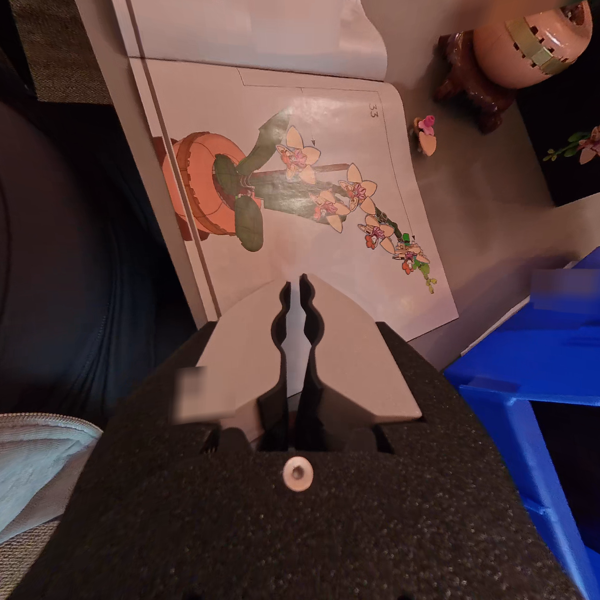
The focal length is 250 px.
In terms of distance to the camera, between pixel (95, 244) and pixel (266, 201) the larger belongs to pixel (95, 244).
A straight line from pixel (89, 577) to pixel (539, 241) would be 35.7 cm long.
Pixel (539, 241) appears at a camera distance of 25.0 cm.
Along the camera's viewing axis, pixel (89, 577) is 3.8 cm out.
Taking depth into account, pixel (266, 201) and pixel (122, 273) are 12.9 cm apart.
